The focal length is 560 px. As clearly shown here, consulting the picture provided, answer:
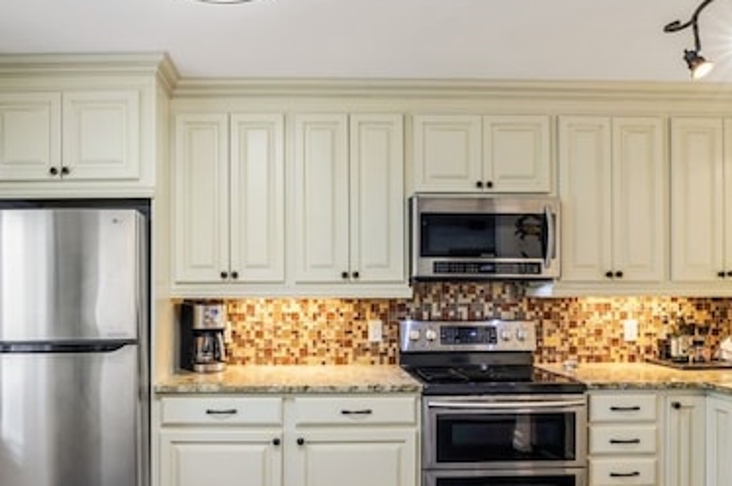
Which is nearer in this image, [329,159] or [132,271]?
[132,271]

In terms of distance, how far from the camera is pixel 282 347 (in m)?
3.02

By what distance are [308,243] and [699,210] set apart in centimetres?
204

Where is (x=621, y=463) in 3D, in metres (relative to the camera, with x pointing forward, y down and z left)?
(2.63, 1.03, -1.17)

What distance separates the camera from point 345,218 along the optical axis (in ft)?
9.39

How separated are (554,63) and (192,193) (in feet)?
5.98

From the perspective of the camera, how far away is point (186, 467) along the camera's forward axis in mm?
2373

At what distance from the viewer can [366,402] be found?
8.21 feet

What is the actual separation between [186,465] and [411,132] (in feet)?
6.42

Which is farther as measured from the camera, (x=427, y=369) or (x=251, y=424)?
(x=427, y=369)

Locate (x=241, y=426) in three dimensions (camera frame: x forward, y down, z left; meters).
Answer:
(2.42, 0.83, 0.57)

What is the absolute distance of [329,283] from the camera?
2.83 m

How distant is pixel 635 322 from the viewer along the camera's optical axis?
331 cm

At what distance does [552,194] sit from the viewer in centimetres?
302

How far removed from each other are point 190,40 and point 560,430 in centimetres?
236

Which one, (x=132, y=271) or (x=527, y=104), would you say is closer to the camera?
(x=132, y=271)

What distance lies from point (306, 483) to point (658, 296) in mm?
2136

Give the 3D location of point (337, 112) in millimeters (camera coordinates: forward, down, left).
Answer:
(2905, -646, 159)

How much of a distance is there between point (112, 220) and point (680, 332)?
3.07 meters

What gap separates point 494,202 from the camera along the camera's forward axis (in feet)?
9.48

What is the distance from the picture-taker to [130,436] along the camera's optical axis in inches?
87.6
